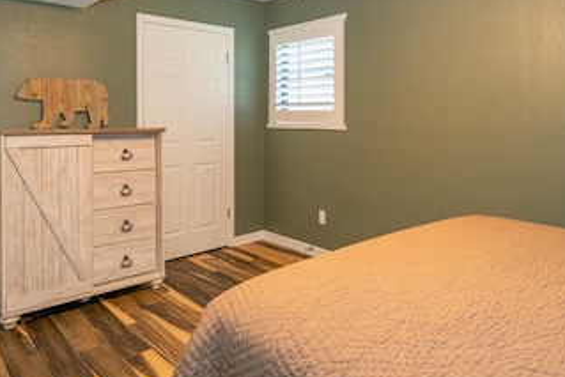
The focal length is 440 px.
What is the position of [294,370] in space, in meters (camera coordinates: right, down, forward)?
(0.03, 0.37, 0.97)

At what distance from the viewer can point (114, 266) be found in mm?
3073

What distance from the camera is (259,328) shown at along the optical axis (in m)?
1.11

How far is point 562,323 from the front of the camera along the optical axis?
3.38ft

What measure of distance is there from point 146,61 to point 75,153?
1.08 meters

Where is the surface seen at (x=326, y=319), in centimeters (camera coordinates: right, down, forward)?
(11, 29, 107)

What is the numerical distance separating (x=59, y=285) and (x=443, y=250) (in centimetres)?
232

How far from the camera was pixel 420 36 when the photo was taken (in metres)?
2.92

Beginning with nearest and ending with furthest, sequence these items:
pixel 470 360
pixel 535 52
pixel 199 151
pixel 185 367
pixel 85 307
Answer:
pixel 470 360 → pixel 185 367 → pixel 535 52 → pixel 85 307 → pixel 199 151

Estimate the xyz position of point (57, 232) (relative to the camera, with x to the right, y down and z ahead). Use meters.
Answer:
(-1.34, 0.24, 2.79)

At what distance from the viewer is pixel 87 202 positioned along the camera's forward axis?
9.42 feet

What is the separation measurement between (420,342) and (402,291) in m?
0.27

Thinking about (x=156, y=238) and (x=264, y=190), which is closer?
(x=156, y=238)

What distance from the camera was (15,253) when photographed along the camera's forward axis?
2.68 meters

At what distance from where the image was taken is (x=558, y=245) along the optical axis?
164cm

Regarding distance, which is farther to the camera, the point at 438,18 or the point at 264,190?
the point at 264,190

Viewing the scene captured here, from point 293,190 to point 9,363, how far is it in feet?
7.83

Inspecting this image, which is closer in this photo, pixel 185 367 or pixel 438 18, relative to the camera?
pixel 185 367

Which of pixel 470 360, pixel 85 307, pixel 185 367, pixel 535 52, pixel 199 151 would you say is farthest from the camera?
pixel 199 151

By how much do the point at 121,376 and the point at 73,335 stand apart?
0.56 meters

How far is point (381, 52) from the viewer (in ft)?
10.4

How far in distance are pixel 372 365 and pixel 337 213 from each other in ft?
9.28

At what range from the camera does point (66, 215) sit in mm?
2805
